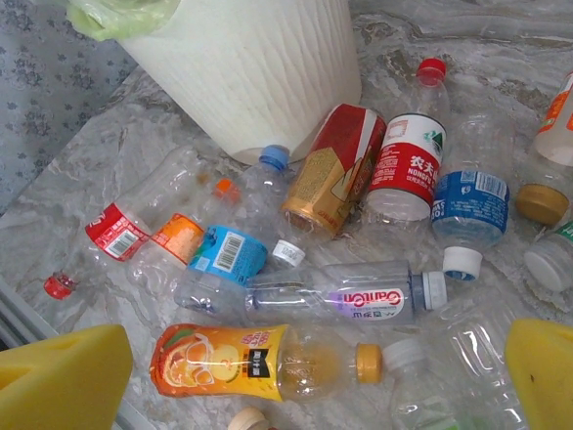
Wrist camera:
The forward offset of the blue-labelled bottle located at <472, 194> from the gripper's fingertips along the tool axis is twenty-two centimetres.
Centering the claw on the orange-juice bottle located at <279, 362> means moving it three centimetres to the left and eighteen centimetres down.
The forward offset of the orange-juice bottle located at <279, 362> from the gripper's fingertips along the tool axis is fifteen centimetres.
